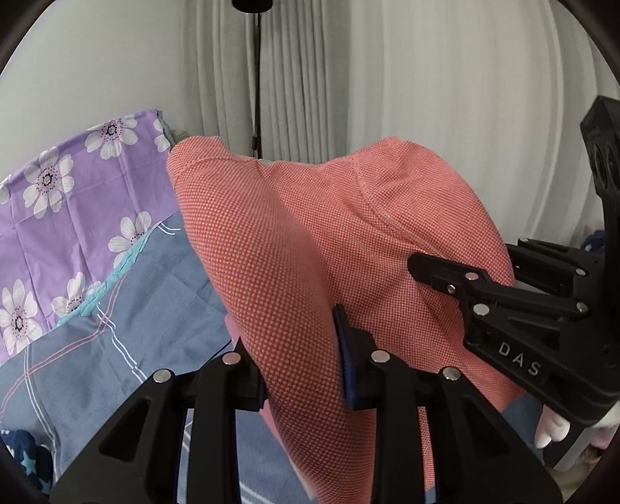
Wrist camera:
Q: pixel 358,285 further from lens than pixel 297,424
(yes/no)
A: yes
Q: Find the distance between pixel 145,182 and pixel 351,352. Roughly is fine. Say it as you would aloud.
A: ninety-four centimetres
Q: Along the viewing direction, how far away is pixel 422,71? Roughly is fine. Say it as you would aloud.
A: fifty centimetres
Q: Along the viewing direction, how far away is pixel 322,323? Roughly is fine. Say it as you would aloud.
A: nine centimetres
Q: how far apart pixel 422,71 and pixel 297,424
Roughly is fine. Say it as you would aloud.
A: eighty-one centimetres
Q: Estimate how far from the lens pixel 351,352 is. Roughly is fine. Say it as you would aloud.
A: eight centimetres
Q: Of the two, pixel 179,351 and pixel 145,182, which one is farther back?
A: pixel 145,182
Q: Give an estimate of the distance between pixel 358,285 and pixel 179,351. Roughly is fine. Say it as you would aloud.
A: thirty-six centimetres
